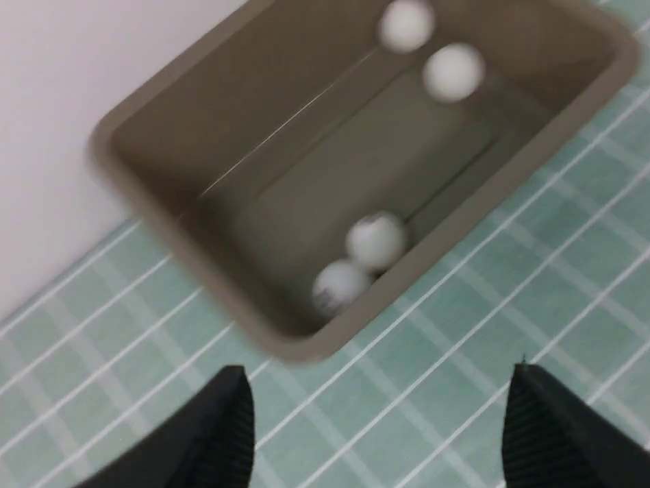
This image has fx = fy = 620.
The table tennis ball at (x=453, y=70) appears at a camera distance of 453 millimeters.
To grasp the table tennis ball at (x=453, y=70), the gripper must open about 50 millimeters.
